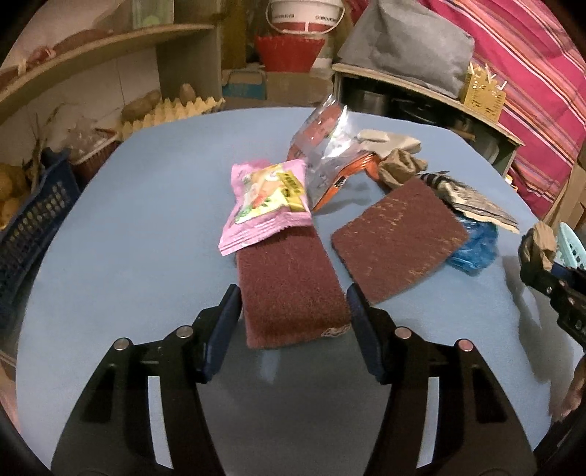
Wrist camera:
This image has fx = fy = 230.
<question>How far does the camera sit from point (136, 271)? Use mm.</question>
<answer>143</answer>
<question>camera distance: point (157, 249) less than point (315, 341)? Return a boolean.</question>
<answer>false</answer>
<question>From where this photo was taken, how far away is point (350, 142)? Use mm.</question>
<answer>154</answer>
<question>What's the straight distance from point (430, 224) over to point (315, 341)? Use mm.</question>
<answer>104</answer>
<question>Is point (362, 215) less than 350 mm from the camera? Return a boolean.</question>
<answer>true</answer>
